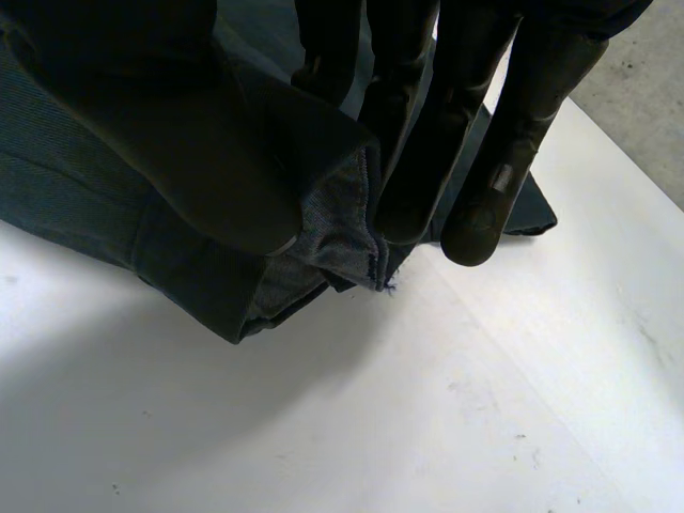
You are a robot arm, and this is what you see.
> Could you estimate how far point (x=654, y=466) is from the camera? In meters, please. Just the number.
0.248
> Please report the distance between the lens and point (x=590, y=190). In meters, please. Just the number.
0.446
> Pick the nearer of point (x=91, y=296) and point (x=415, y=354).
point (x=91, y=296)
> quick q: point (x=170, y=437) under 0.3m from the cam? Write 1 for yes and 0 for no.
1
